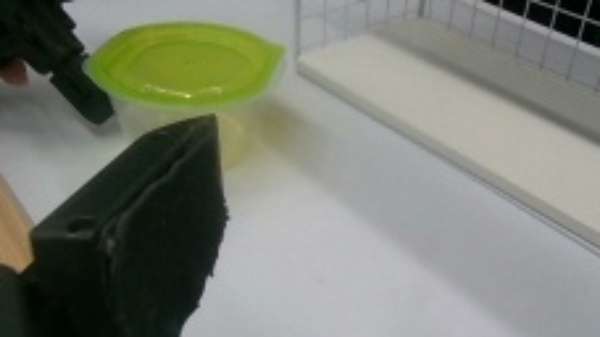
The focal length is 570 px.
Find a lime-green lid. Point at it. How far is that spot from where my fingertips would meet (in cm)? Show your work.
Where the fingertips would meet: pixel (431, 156), depth: about 11.2 cm
Lime-green lid: pixel (198, 64), depth: about 34.0 cm
Forward = object depth - fingertip depth = 34.0 - 11.2 = 22.8 cm
Right of the fingertips: about -12.0 cm
Down from the fingertips: about -4.1 cm
Straight-line distance = sqrt(forward^2 + right^2 + down^2) = sqrt(22.8^2 + (-12.0)^2 + (-4.1)^2) = 26.1 cm
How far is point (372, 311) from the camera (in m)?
0.274
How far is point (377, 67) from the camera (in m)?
0.461
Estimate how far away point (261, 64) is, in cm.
34.7
